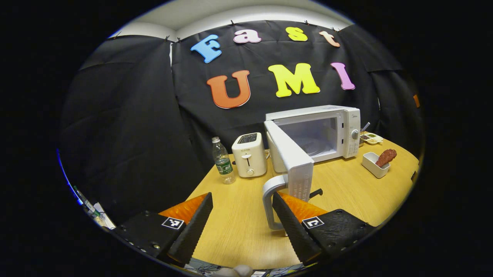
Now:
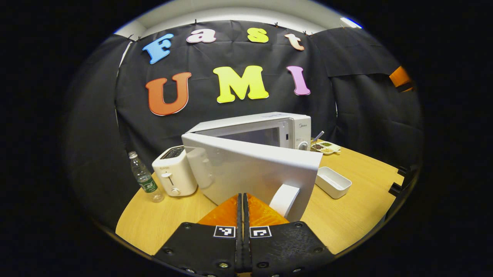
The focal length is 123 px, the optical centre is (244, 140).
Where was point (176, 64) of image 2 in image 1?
[231, 63]
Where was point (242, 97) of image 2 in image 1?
[297, 91]
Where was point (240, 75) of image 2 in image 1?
[292, 72]
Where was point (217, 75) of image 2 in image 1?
[272, 73]
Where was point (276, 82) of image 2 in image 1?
[324, 77]
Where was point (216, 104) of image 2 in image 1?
[275, 98]
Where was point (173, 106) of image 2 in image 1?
[237, 100]
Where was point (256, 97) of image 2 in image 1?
[310, 92]
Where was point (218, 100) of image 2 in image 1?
[277, 94]
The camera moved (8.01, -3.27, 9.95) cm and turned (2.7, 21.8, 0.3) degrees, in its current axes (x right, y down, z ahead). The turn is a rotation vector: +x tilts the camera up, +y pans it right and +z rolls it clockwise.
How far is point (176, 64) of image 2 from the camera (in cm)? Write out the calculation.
Match in image 1: (231, 63)
Lens distortion: too large to triangulate
Depth ~ 55.2 cm
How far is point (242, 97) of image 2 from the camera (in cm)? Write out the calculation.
Match in image 1: (297, 91)
Lens distortion: too large to triangulate
Depth ~ 72.6 cm
